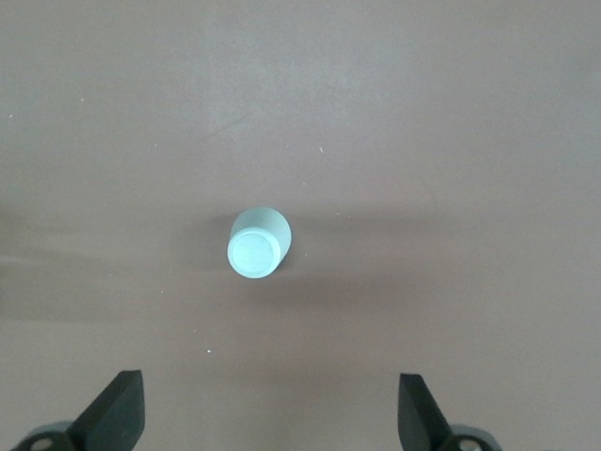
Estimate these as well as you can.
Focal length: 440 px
Compute the depth of the point at (308, 155) in camera coordinates. [centimetres]
Around 52.1 cm.
What is the distance between the point at (48, 379) and the point at (251, 407), measured point to point (centimetres)?
Around 27.5 cm.
Under 100 cm from the camera, the point at (7, 407)? Return a boolean.
True
Tell me how far into the scene the point at (48, 379) sits, measured from the camera. [centimetres]
Around 58.0 cm.
Checking: how far is the point at (251, 407) from my camera right now (centimetres)?
Around 58.7 cm.
What depth would a depth sensor at the camera report for the point at (294, 103) (centimetres)?
Around 51.0 cm.
Camera distance of the point at (57, 173) (centimetres)?
Around 52.7 cm.
Depth to the point at (591, 346), please. [centimetres]
Around 56.8 cm.
